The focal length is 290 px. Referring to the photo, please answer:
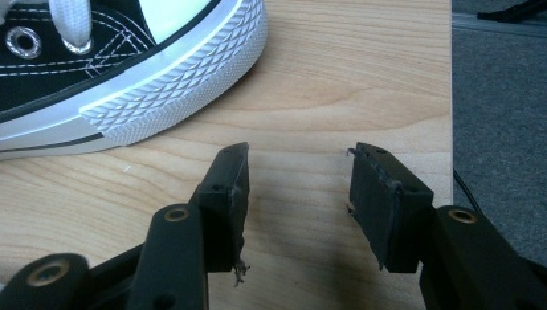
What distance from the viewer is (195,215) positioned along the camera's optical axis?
67 millimetres

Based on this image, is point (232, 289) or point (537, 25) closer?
point (232, 289)

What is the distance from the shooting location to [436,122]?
0.13 metres

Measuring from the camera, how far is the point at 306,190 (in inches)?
4.51

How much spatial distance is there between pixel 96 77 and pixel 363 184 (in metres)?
0.10

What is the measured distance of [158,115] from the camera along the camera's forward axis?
119 mm

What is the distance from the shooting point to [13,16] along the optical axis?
0.305 feet

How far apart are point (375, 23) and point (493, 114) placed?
2.953ft

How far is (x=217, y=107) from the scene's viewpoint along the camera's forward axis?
0.14 meters

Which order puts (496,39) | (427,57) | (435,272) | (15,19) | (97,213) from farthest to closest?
1. (496,39)
2. (427,57)
3. (97,213)
4. (15,19)
5. (435,272)

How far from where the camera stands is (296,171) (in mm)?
119

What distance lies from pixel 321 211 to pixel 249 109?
5.9 centimetres

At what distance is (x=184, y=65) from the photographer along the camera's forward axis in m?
0.11

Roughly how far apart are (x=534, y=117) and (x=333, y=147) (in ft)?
3.33

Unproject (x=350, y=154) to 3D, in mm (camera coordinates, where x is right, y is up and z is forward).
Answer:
(32, 0, 121)

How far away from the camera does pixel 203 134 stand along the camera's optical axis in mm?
133

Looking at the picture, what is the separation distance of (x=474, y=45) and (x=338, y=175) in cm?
116.4

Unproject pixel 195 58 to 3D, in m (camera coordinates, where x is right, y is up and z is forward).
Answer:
(-0.030, 0.037, 0.110)

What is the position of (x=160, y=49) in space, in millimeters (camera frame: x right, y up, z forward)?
(-42, 39, 106)

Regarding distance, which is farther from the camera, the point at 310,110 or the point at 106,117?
the point at 310,110

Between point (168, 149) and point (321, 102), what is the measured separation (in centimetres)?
7.3

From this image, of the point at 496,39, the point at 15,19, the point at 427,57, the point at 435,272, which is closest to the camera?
the point at 435,272

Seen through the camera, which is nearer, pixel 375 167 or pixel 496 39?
pixel 375 167
